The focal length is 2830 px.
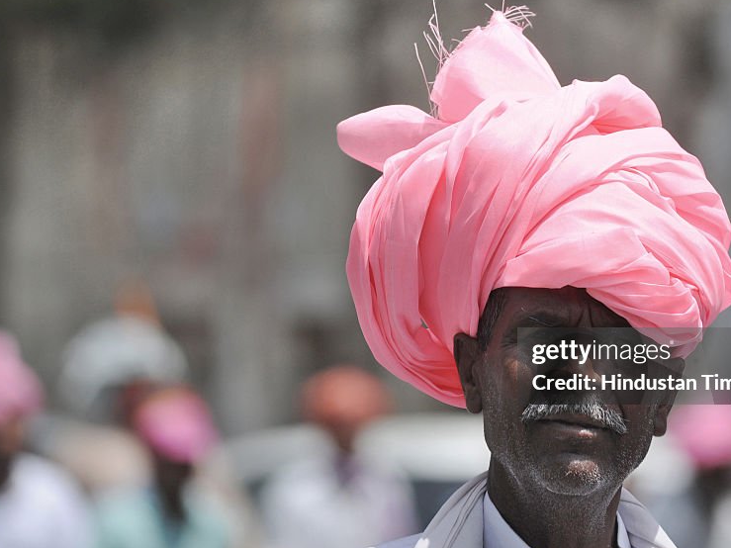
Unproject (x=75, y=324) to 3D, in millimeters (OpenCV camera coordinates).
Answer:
(-2705, 475, 26484)

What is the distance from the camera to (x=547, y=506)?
16.6 ft

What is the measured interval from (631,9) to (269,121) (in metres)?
3.81

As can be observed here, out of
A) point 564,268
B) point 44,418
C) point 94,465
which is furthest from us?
point 44,418

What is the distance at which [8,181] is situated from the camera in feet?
90.5

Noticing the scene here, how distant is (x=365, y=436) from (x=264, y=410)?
939cm

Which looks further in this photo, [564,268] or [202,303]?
[202,303]

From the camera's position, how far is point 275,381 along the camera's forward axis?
2545cm

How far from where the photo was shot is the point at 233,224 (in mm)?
26132

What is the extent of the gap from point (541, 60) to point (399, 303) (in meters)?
0.62

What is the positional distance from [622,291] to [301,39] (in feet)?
71.1

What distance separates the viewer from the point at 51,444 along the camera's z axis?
18249mm

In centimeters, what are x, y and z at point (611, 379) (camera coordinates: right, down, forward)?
(42, 18, 486)

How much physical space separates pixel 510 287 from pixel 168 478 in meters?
8.80

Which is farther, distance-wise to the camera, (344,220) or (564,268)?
(344,220)

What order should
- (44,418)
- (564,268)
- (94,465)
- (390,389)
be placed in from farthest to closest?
(390,389) → (44,418) → (94,465) → (564,268)

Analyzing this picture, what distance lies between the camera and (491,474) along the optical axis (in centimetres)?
529

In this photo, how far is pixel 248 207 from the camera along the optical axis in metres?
26.1

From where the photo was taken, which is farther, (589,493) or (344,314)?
(344,314)

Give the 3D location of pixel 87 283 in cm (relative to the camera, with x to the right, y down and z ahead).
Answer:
(-261, 9, 2665)

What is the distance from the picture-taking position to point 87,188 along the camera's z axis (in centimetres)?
2698

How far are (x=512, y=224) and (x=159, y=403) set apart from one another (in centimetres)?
960

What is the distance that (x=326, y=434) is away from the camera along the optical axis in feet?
52.3
